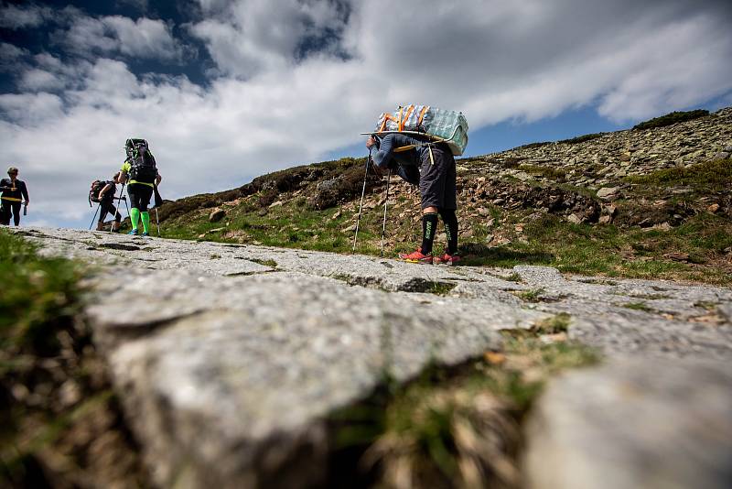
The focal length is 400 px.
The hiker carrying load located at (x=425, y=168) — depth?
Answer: 3.33 m
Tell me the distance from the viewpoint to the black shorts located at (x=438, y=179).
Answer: 3.27 m
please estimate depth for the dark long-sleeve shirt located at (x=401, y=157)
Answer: 3.53 m
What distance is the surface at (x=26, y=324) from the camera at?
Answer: 1.13 m
